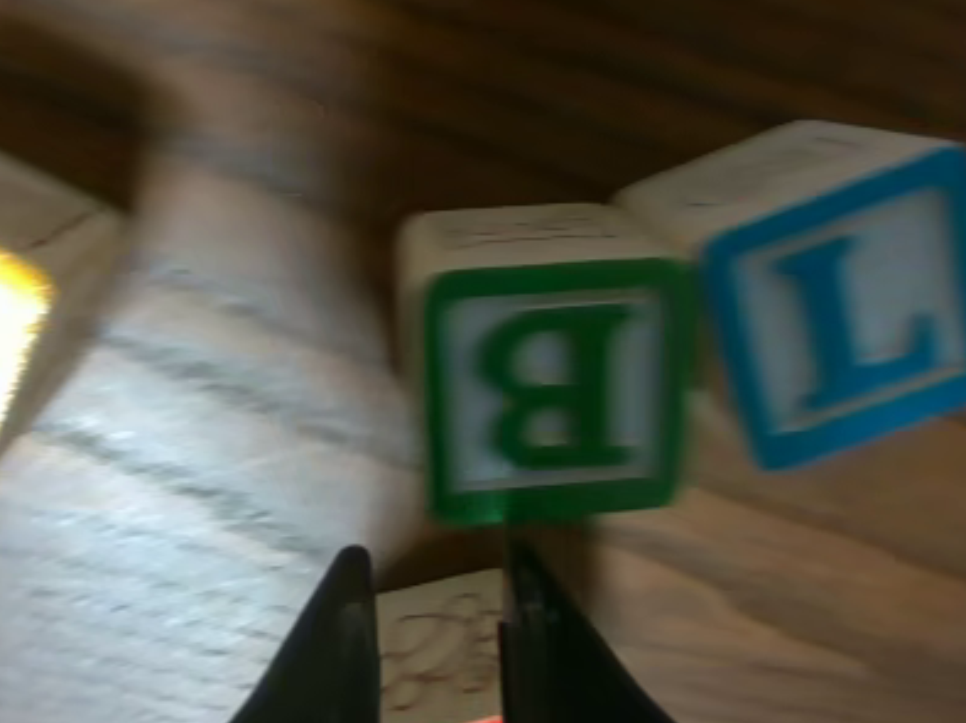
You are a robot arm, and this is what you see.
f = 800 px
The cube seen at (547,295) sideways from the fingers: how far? 1.4 centimetres to the right
